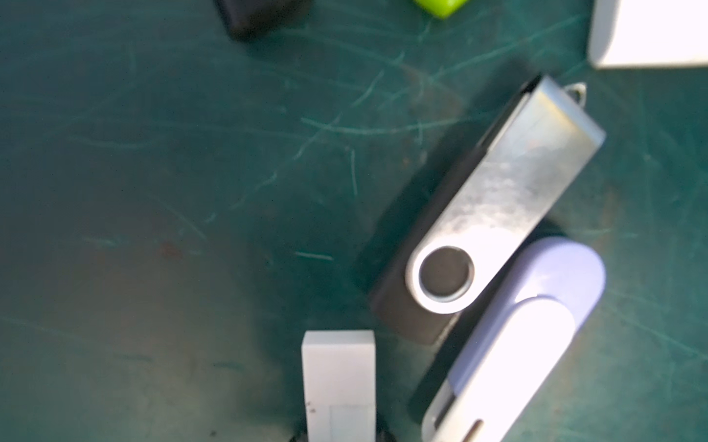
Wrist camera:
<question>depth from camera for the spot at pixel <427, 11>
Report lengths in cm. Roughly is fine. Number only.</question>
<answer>7</answer>
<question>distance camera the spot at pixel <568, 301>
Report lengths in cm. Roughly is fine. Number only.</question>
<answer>7</answer>
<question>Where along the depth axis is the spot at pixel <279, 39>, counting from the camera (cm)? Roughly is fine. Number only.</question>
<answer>7</answer>
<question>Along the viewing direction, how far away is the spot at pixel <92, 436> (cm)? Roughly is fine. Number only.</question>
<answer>10</answer>
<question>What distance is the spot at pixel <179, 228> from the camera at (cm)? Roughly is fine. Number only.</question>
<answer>8</answer>
